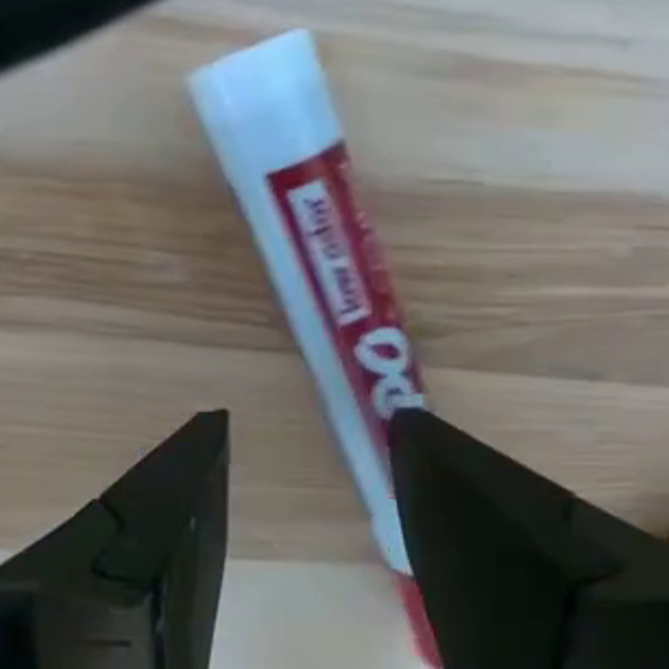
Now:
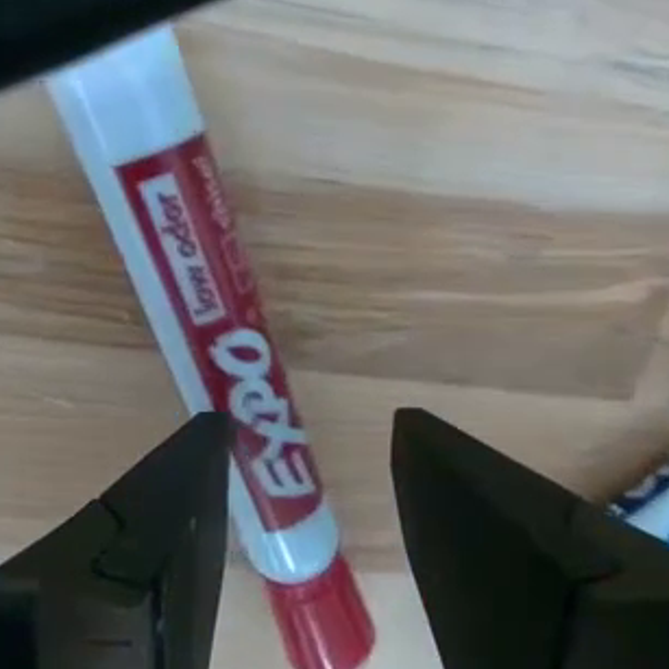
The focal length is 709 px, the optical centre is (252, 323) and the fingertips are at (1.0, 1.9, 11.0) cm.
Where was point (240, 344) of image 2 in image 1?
[381, 342]
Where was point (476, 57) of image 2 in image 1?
[603, 51]
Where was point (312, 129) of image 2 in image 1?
[438, 131]
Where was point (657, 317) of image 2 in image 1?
out of view
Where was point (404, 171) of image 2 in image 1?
[529, 167]
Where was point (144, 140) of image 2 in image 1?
[290, 149]
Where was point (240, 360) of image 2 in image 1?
[382, 358]
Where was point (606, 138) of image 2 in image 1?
out of view
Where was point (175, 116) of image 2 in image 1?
[317, 125]
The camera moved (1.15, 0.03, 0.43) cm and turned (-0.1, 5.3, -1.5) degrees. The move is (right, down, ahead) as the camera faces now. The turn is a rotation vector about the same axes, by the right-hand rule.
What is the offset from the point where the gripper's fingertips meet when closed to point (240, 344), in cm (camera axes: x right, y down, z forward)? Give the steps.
Same point in image 1: (381, 342)
Lens distortion: small
With the camera's turn undone = (381, 342) rotated by (0.1, -5.3, 1.5) degrees = (314, 343)
Parallax in x = 314 - 240 = 74 px
Pixels from centre = 314 - 252 = 62 px
Depth = (focal length * move right - pixels from centre * move ahead) / parallax = (709 * 1.15 - 62 * 0.43) / 74 = (815.35 - 26.66) / 74 = 788.69 / 74 = 10.7 cm
Right of the camera = (x - centre x) * depth / focal length = (240 - 252) * 10.7 / 709 = -0.2 cm
Down from the camera = (y - centre y) * depth / focal length = (344 - 323) * 10.7 / 709 = 0.3 cm
Offset = (right, down, depth) - fingertips = (-0.2, 0.3, 10.7) - (1.0, 1.9, 11.0) = (-1.2, -1.6, -0.3) cm
Between the fingers? maybe
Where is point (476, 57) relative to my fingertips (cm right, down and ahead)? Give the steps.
Same point in image 1: (603, 51)
Lens distortion: small
With the camera's turn undone = (603, 51) rotated by (0.1, -5.3, 1.5) degrees = (532, 69)
Parallax in x = 532 - 476 = 56 px
Pixels from centre = 532 - 252 = 280 px
Depth = (focal length * move right - pixels from centre * move ahead) / parallax = (709 * 1.15 - 280 * 0.43) / 56 = (815.35 - 120.4) / 56 = 694.95 / 56 = 12.4 cm
Right of the camera = (x - centre x) * depth / focal length = (476 - 252) * 12.4 / 709 = 3.9 cm
Down from the camera = (y - centre y) * depth / focal length = (57 - 323) * 12.4 / 709 = -4.7 cm
Offset = (right, down, depth) - fingertips = (3.9, -4.7, 12.4) - (1.0, 1.9, 11.0) = (2.9, -6.6, 1.4) cm
Between the fingers? no
